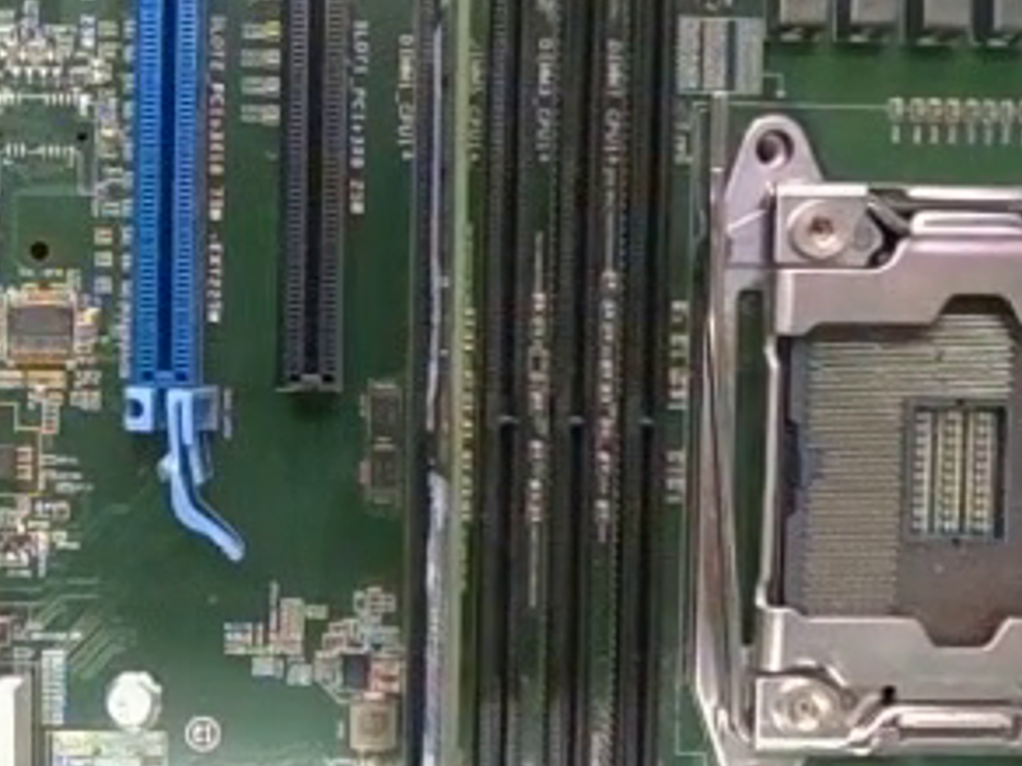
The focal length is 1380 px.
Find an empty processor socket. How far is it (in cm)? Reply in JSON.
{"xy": [971, 452], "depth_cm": 20.4}
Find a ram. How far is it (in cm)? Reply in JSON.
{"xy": [456, 295], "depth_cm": 19.7}
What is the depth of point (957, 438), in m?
0.20
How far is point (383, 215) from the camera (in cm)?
20.3
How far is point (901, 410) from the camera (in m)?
0.20
